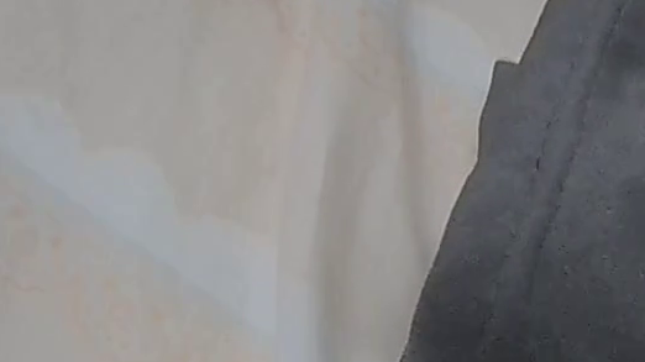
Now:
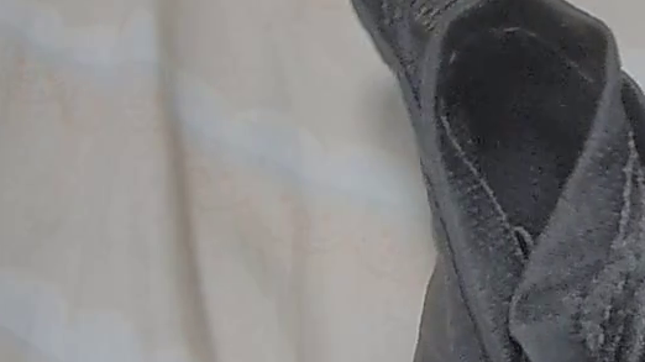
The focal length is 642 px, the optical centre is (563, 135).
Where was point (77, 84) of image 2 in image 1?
out of view
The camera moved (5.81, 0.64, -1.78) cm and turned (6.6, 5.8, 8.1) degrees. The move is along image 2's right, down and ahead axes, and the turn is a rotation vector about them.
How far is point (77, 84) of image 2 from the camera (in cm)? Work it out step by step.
Match in image 1: out of view, so can't triangulate
Depth by eye ≈ 15.7 cm
